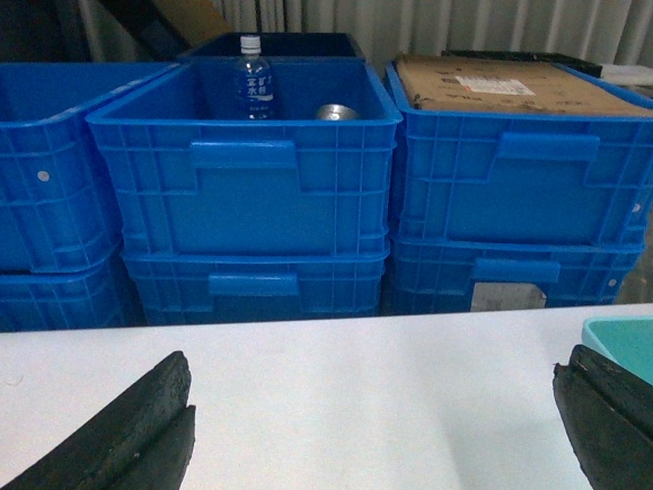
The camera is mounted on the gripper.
Q1. Estimate how far from the lens pixel [589, 158] is. In centimeters, please. Answer in JSON.
A1. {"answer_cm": 48.3}

Q2. Of pixel [384, 373] and pixel [292, 19], which sits deeper in the scene? Answer in JSON.
A2. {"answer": "pixel [292, 19]"}

Q3. How far into the scene is pixel [443, 150], counting from the camera (centimeters)? Answer in JSON.
A3. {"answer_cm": 50.4}

Q4. Can you measure pixel [443, 150] to pixel [141, 215] (centimeters)? Answer in JSON.
A4. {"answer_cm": 33.7}

Q5. Any idea how far pixel [589, 158] is from pixel [384, 373] (centimeters)? Answer in JSON.
A5. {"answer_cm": 31.8}

